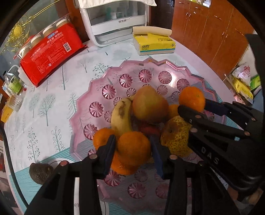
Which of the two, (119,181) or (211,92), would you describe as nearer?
(119,181)

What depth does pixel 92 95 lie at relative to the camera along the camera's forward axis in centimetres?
17.6

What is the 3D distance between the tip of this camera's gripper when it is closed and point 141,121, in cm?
4.8

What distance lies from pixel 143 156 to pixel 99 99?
13.5 centimetres

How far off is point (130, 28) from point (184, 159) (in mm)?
480

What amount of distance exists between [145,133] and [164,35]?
0.353 m

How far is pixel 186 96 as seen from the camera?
0.132m

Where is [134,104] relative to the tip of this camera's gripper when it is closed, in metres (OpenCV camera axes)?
(0.004, -0.047, 0.037)

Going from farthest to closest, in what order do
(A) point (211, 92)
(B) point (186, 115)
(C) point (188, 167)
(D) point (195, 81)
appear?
(D) point (195, 81) > (A) point (211, 92) > (B) point (186, 115) > (C) point (188, 167)

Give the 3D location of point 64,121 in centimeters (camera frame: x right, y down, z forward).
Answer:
(-17.4, 2.5, 22.3)

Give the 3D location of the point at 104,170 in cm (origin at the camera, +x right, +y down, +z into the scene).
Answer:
(-2.1, 4.5, 6.7)

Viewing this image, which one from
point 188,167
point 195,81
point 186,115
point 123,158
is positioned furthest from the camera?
point 195,81

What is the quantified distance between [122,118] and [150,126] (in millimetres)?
47

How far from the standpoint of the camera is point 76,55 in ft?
1.162

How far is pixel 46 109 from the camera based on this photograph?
0.798ft

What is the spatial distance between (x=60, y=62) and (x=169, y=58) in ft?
1.420

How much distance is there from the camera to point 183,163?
2.52 inches

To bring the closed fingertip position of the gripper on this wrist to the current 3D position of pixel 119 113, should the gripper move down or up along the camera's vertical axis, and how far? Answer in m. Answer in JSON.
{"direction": "up", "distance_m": 0.032}

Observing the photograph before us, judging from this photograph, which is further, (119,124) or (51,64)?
(51,64)

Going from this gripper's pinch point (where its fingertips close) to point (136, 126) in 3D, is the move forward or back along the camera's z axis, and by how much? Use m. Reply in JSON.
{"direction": "forward", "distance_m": 0.047}

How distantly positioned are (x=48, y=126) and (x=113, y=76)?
0.780 feet

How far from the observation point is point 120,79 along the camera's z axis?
0.201m

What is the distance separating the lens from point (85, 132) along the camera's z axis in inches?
6.03

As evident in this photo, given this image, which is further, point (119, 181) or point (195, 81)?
point (195, 81)

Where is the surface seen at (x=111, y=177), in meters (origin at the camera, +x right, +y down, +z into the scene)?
(-0.032, 0.098, 0.128)

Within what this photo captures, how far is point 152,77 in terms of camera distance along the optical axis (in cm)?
21.0

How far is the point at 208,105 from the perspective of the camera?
0.130 metres
